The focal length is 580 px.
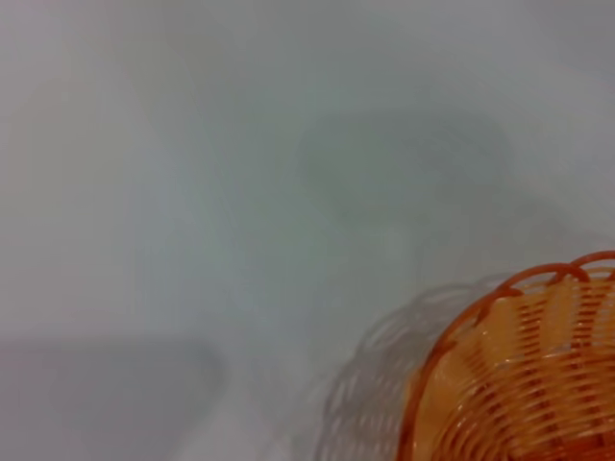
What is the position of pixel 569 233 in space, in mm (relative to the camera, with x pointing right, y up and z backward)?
(129, 0, -284)

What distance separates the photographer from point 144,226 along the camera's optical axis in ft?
0.772

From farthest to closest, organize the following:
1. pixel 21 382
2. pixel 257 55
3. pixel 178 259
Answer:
pixel 257 55, pixel 178 259, pixel 21 382

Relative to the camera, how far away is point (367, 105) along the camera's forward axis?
11.31 inches

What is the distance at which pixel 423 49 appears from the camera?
12.25 inches

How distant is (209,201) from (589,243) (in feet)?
0.596

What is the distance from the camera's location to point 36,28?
26.1cm

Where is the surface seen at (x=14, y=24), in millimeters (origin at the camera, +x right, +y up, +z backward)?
(-126, 92, -260)

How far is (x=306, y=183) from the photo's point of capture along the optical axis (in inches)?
10.26

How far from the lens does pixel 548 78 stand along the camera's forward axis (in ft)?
1.064

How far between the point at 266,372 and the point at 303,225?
6.5 centimetres

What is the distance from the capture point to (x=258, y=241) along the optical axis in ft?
0.800

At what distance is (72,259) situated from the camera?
223mm

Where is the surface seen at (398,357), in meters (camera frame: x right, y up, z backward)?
(0.039, -0.051, -0.237)

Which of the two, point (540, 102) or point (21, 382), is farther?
point (540, 102)

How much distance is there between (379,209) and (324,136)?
0.142ft

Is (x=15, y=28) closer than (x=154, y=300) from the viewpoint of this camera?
No

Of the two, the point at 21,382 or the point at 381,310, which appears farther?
the point at 381,310

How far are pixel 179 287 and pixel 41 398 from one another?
0.197 ft

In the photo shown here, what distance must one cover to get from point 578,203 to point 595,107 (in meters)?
0.067

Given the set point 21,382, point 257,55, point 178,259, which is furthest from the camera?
point 257,55

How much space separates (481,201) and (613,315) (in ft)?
0.249

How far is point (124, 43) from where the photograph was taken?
268 millimetres
